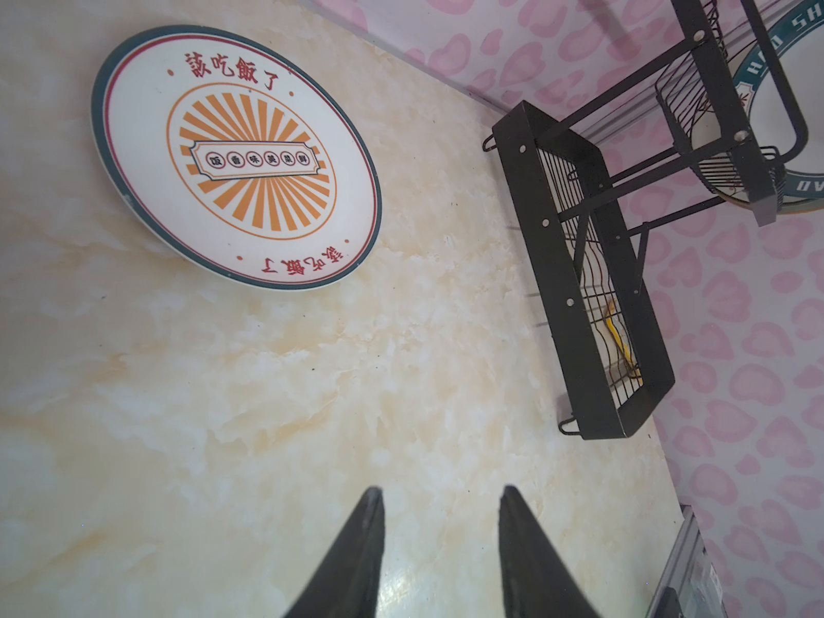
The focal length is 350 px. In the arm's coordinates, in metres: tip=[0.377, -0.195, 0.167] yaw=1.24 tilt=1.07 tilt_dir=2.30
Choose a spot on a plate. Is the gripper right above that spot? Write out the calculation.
Plate: at (238, 161)
Going straight down, the gripper lands at: (253, 489)
Error right in the image ≈ -0.050 m
Error up in the image ≈ 0.198 m
Image right, in the arm's axes = (cos(yaw), sin(yaw)) = (cos(1.24), sin(1.24)) = (0.325, 0.946)
Image up, in the arm's axes = (-sin(yaw), cos(yaw)) = (-0.946, 0.325)
Move = error right × image right + error up × image up = -0.050 × (0.325, 0.946) + 0.198 × (-0.946, 0.325) = (-0.204, 0.017) m
New position = tip + move = (0.377, -0.195) + (-0.204, 0.017) = (0.173, -0.178) m
Distance to move = √((-0.204)² + 0.017²) = 0.205 m
Lined up (within 0.02 m)? 0.205 ≥ 0.02, so no
